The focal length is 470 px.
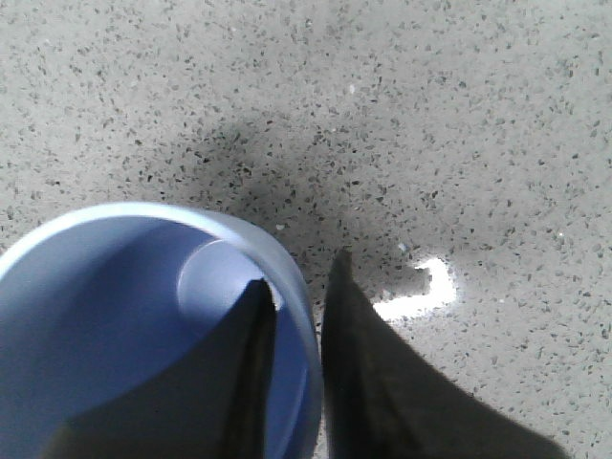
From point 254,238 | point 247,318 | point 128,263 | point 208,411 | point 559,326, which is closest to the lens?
point 208,411

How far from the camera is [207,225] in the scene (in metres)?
0.099

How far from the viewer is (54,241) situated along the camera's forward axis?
0.107 m

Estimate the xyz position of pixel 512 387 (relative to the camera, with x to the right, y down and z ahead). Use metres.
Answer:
(0.085, 0.075, 0.197)

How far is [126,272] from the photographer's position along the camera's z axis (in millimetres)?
158

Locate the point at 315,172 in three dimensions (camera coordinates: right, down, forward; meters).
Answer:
(0.004, -0.015, 0.200)

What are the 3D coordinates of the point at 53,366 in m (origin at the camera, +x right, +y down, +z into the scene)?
(-0.067, 0.042, 0.124)

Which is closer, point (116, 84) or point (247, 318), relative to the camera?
point (247, 318)

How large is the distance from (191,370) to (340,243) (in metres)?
0.128

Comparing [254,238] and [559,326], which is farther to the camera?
[559,326]

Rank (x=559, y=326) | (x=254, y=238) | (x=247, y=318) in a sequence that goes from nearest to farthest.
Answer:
(x=247, y=318), (x=254, y=238), (x=559, y=326)

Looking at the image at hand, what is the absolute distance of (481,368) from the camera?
197mm

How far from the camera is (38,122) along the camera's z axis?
0.677 ft

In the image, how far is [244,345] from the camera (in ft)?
0.273

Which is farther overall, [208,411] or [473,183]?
[473,183]

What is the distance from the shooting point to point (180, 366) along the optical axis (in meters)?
0.078

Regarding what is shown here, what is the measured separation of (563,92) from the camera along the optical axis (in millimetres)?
195

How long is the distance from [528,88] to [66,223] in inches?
7.05

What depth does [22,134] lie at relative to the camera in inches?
8.14

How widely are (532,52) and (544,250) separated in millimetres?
82

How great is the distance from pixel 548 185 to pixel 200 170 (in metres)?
0.146

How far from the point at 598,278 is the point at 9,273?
8.13 inches

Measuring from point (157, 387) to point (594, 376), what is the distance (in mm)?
193
